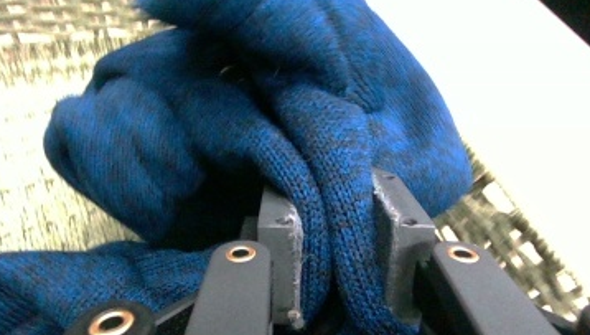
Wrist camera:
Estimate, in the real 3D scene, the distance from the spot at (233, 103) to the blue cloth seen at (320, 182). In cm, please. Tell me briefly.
Roughly 3.2 cm in a straight line.

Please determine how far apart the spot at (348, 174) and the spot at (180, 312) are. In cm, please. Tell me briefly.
approx 4.7 cm

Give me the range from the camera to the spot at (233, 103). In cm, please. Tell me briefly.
Somewhere near 9.6 cm.

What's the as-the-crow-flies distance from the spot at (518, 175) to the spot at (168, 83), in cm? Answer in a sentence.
The distance is about 35.4 cm.

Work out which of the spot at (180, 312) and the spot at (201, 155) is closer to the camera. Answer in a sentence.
That would be the spot at (180, 312).

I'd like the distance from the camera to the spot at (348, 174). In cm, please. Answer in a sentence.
It's 8.7 cm away.

